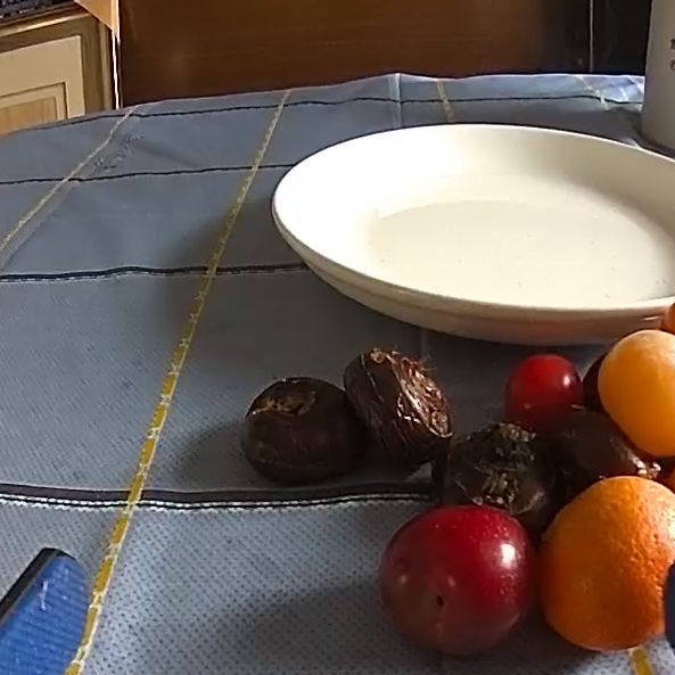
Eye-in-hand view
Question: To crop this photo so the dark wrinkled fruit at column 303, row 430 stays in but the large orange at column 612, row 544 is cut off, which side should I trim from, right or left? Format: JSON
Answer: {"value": "right"}

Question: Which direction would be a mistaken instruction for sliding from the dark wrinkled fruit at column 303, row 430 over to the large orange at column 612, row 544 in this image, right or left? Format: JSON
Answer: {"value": "left"}

